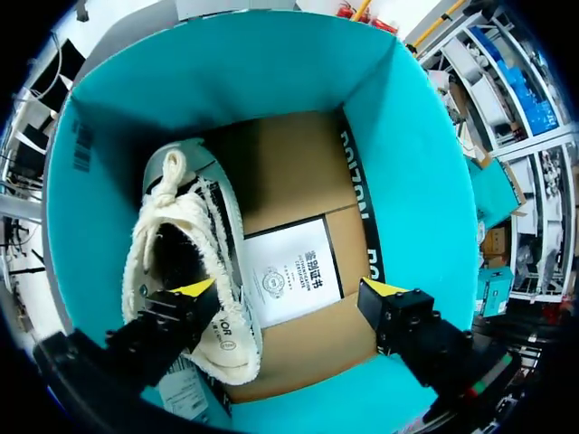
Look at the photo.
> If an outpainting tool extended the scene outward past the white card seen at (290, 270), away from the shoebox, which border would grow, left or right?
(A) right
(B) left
(B)
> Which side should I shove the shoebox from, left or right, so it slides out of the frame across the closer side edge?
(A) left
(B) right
(A)
